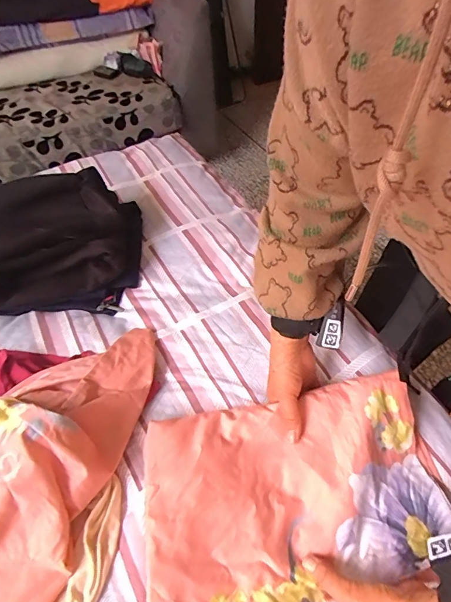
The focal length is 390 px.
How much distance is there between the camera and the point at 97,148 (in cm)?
144.0

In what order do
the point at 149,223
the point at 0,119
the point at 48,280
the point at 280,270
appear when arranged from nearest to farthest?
1. the point at 280,270
2. the point at 48,280
3. the point at 149,223
4. the point at 0,119

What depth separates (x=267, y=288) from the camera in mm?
483

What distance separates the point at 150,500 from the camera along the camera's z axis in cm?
46.9

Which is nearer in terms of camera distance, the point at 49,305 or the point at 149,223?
the point at 49,305

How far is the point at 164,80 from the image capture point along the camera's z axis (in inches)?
58.35

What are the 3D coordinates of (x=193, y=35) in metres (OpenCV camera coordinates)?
(-0.110, -0.938, 1.337)

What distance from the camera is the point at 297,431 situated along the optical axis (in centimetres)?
51.2

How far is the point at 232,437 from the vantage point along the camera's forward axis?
1.705 ft

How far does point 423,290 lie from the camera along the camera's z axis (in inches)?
18.06

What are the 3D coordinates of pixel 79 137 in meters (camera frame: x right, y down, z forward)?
(-0.514, -0.582, 1.387)

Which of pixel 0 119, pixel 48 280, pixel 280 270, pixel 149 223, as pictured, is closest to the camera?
pixel 280 270

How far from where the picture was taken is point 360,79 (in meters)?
0.228

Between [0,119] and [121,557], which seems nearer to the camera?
[121,557]

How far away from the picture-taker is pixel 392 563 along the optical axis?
1.420ft

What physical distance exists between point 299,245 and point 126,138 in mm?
1274

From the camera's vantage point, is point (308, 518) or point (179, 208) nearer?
point (308, 518)

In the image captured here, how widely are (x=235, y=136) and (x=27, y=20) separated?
0.909m

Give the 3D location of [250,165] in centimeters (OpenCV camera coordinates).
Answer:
(12.1, -64.0, 180.9)

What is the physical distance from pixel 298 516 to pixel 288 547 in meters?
0.033

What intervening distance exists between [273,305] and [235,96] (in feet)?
6.323

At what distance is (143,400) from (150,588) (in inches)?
8.51

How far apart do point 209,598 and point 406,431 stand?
0.970 ft
